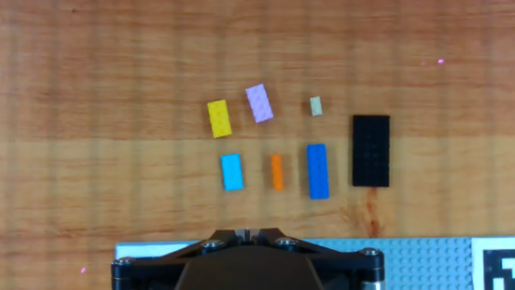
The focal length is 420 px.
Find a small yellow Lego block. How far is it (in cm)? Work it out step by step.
Location: (216, 106)
Edge pixels: (216, 102), (223, 136)
Apparent span = √((223 - 216)² + (136 - 102)²) = 35 px
Real span ≈ 3.2 cm
Depth = focal length × real span / apparent span = 420 × 3.2 / 35 = 38.4 cm
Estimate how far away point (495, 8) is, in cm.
37.9
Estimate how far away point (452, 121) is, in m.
0.38
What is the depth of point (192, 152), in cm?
39.2
